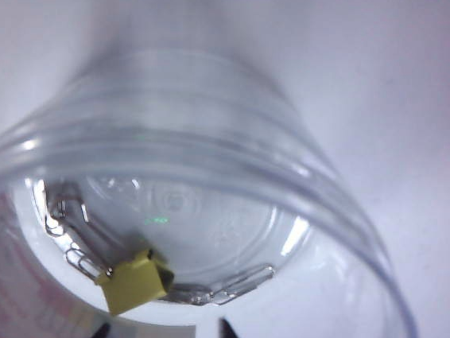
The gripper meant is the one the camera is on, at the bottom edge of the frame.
Projected onto the approach axis, the distance from the fingertips to the yellow clip at (141, 280) comes to 4 centimetres.
To center on the yellow clip at (141, 280), the arm must translate left.
